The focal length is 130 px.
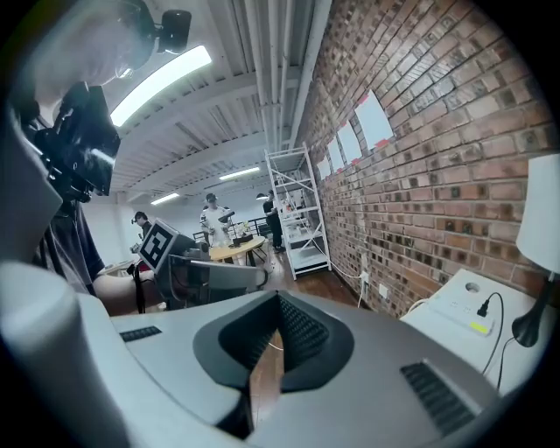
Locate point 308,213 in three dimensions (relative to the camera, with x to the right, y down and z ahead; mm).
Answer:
(619, -193, 2712)

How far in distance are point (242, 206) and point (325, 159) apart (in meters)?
3.30

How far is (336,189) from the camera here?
1255mm

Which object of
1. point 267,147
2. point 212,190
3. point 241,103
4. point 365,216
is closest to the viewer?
point 365,216

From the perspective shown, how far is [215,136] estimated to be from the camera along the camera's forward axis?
236.2cm

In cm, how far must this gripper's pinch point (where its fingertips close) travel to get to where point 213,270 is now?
8.4

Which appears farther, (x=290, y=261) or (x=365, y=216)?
(x=290, y=261)

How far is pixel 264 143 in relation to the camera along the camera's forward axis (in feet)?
9.09

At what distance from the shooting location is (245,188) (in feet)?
13.46

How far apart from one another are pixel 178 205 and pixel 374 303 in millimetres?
5155

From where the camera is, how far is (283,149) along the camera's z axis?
125.25 inches

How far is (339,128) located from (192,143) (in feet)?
9.55

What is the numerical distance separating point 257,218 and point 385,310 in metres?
3.90

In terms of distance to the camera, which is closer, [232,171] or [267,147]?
[267,147]

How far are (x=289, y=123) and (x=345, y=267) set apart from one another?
2.81 m

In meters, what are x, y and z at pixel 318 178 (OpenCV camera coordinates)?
(0.531, -0.598, 1.657)

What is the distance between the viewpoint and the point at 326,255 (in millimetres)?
1893

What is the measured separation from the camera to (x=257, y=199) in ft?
13.67

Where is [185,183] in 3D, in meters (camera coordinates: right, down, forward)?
(-2.948, -1.256, 3.557)

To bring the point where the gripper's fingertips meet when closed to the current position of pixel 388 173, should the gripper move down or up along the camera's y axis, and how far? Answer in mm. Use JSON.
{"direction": "up", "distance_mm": 322}

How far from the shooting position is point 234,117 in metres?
1.98

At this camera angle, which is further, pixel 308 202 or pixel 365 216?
pixel 308 202

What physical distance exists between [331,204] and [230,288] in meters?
1.52

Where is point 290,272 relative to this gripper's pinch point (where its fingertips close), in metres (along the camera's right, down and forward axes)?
(0.197, 0.783, 2.039)

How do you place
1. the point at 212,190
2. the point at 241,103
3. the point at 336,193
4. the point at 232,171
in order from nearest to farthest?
the point at 336,193 < the point at 241,103 < the point at 232,171 < the point at 212,190

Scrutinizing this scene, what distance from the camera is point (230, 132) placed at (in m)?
2.41

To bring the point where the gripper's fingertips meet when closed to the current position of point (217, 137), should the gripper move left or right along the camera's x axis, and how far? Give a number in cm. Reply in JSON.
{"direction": "left", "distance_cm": 133.9}
